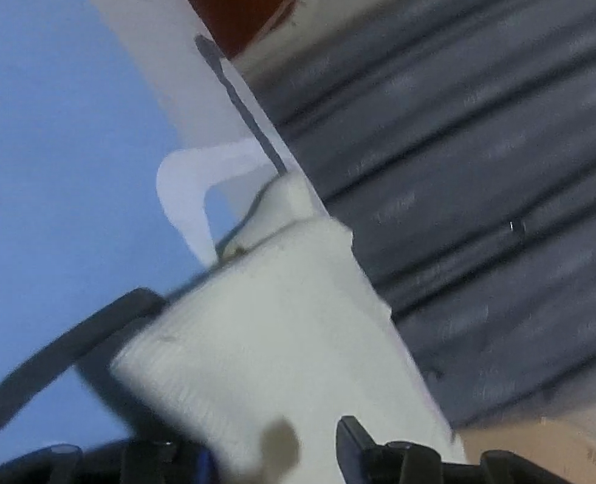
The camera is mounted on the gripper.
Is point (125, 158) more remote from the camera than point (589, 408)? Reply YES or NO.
NO
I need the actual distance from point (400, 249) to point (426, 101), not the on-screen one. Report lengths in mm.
418
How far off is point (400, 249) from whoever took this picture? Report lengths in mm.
1246
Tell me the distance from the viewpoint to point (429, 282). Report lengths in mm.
1216
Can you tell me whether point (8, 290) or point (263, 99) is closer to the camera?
point (8, 290)
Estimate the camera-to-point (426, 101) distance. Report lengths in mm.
1107
